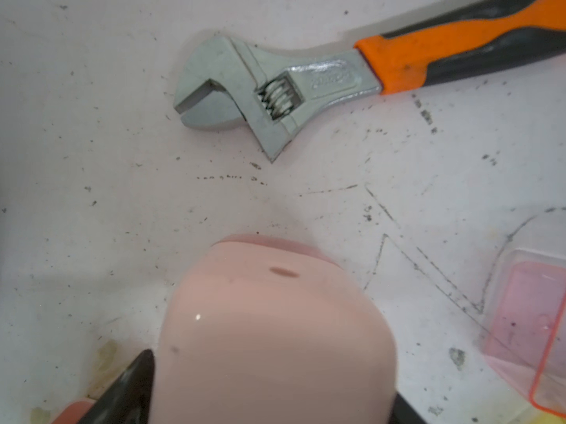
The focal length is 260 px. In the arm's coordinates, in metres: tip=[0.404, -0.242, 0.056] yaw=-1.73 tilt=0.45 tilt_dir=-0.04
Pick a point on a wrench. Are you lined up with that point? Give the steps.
Wrench: at (245, 96)
Going straight down, the gripper lands at: (255, 318)
Error right in the image: about -0.003 m
Error up in the image: about 0.098 m
Image right, in the arm's axes = (cos(yaw), sin(yaw)) = (cos(-1.73), sin(-1.73)) = (-0.159, -0.987)
Image up, in the arm's axes = (-sin(yaw), cos(yaw)) = (0.987, -0.159)
Move = error right * image right + error up * image up = -0.003 * (-0.159, -0.987) + 0.098 * (0.987, -0.159) = (0.097, -0.013) m
Target = tip + move = (0.404, -0.242) + (0.097, -0.013) = (0.501, -0.255) m
Distance to move = sqrt(0.097^2 + (-0.013)^2) = 0.098 m
Lined up (within 0.02 m)? 0.098 >= 0.02, so no
